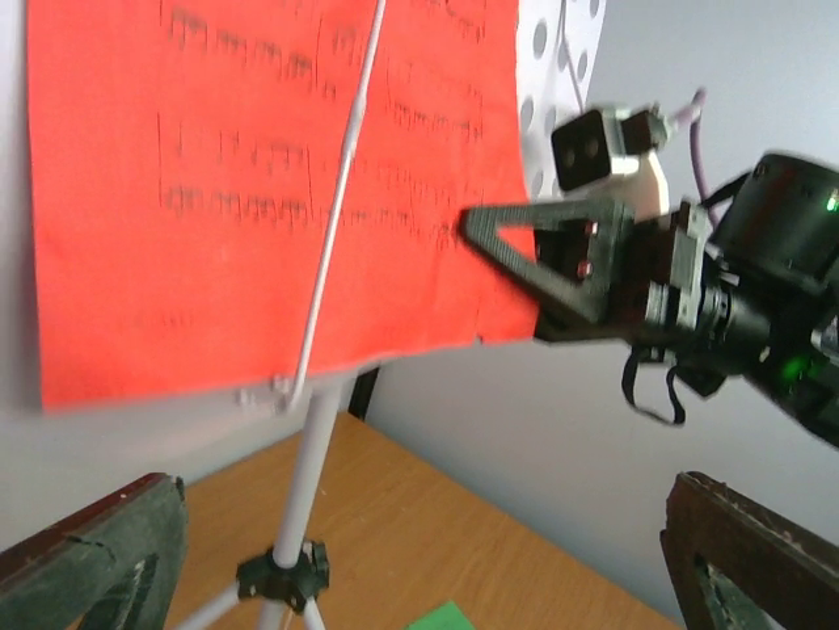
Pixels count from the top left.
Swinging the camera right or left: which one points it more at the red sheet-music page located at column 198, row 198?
Left
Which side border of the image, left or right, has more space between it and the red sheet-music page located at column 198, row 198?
Right
